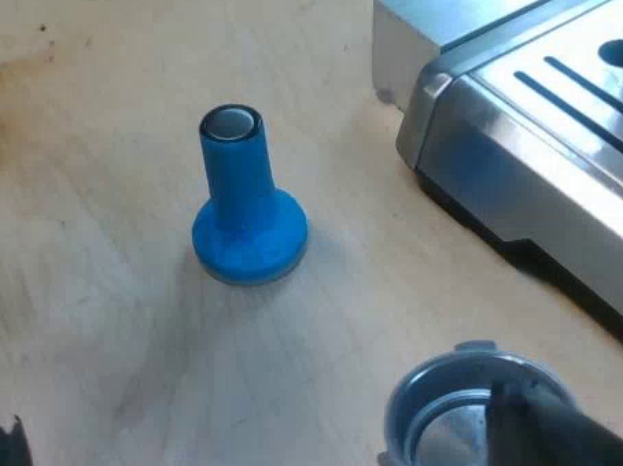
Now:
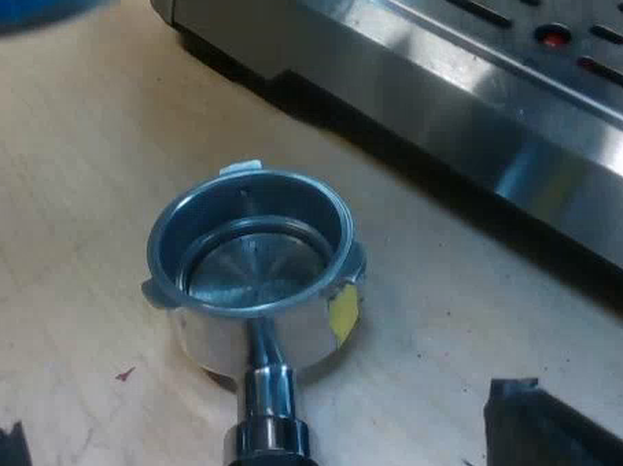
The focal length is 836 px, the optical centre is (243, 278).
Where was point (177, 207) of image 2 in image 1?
[412, 380]
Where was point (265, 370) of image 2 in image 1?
out of view
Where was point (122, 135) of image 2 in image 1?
[357, 269]
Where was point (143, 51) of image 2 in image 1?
[381, 183]
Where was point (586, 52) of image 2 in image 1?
out of view
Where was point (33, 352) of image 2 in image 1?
out of view
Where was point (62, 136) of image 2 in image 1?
[302, 263]
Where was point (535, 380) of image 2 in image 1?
out of view
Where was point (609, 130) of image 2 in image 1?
out of view
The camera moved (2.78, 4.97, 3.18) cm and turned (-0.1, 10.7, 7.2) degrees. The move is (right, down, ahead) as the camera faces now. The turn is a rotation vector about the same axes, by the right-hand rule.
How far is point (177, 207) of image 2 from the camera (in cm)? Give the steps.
Same point in image 1: (412, 380)
Lens distortion: small
Corrected for the turn = (412, 380) rotated by (0.1, -10.7, -7.2) degrees = (265, 365)
Disparity in y = 365 − 207 = 158 px
Pixels from centre = 365 − 278 = 87 px
Depth = (focal length × move down − pixels from centre × move ahead) / disparity = (836 × 4.97 − 87 × 3.18) / 158 = (4154.92 − 276.66) / 158 = 3878.26 / 158 = 24.5 cm
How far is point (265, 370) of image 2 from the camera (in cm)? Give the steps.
Same point in image 1: out of view, so can't triangulate
Depth by eye ≈ 22.8 cm
